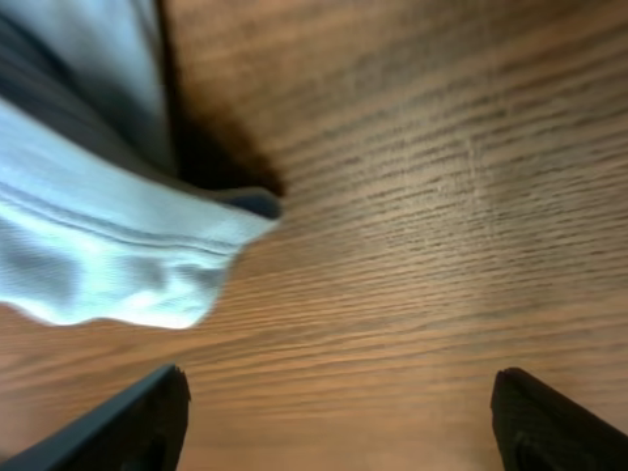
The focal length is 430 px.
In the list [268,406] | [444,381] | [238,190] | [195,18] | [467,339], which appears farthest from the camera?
[268,406]

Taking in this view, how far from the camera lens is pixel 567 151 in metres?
0.092

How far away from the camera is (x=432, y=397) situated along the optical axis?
18.2 cm

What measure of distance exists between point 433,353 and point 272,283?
67mm

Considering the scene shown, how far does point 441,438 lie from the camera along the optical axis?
210 millimetres

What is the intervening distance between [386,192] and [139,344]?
0.153 metres

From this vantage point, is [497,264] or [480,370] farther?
[480,370]

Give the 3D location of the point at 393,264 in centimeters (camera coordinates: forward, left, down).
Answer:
(13.0, -2.5, 0.9)

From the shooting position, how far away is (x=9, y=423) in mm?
359

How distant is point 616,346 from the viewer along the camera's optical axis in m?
0.133

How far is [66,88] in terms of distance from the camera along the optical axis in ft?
0.309

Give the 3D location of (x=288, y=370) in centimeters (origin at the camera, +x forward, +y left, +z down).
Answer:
(19.3, 1.1, 6.1)

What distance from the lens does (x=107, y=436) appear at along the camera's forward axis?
0.066m

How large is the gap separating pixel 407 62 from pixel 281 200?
0.052 meters

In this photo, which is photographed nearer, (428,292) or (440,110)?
(440,110)

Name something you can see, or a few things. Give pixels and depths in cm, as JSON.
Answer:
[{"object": "pale blue hem", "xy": [55, 224], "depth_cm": 9.5}]

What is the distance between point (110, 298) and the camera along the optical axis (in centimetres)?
11.4

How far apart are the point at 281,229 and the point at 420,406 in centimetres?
11.6
